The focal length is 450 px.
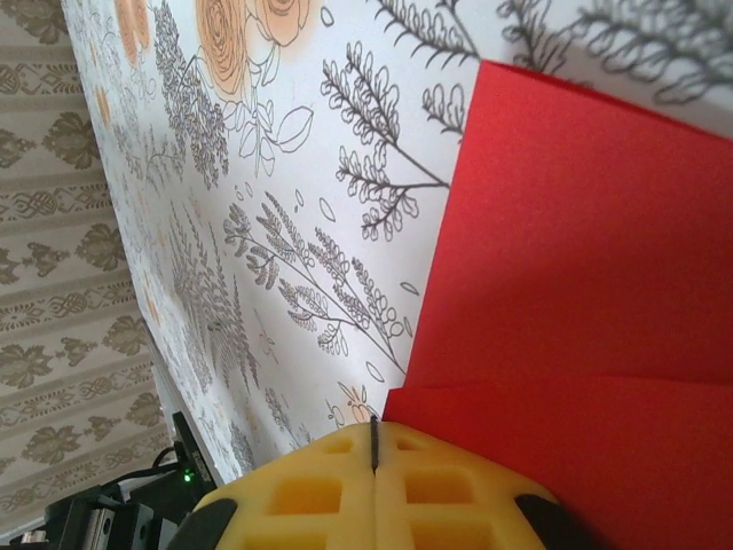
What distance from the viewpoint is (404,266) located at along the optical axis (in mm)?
79

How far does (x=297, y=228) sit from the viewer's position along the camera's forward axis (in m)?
0.11

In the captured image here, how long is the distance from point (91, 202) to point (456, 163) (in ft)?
2.15

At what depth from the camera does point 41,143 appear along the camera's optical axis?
53.7 cm

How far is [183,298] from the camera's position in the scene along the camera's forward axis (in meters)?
0.29

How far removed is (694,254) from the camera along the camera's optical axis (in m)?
0.04

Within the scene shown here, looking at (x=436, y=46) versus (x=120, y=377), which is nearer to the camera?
(x=436, y=46)

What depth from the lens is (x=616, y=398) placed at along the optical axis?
53 millimetres

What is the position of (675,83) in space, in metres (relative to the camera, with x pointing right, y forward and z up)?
(0.027, 0.039, 0.017)

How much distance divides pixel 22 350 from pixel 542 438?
734mm

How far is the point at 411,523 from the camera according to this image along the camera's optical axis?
0.188 feet

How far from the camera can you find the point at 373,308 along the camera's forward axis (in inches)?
3.64

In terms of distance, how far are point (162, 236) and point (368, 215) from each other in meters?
0.26

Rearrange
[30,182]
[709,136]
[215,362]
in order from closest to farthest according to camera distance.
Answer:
[709,136]
[215,362]
[30,182]

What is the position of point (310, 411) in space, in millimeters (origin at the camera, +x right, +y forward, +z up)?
(-19, 141, -43)

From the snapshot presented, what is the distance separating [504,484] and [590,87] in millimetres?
54

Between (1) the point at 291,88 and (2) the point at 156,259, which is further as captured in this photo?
(2) the point at 156,259

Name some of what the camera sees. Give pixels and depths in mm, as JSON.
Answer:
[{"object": "red paper", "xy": [573, 253], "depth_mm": 51}]
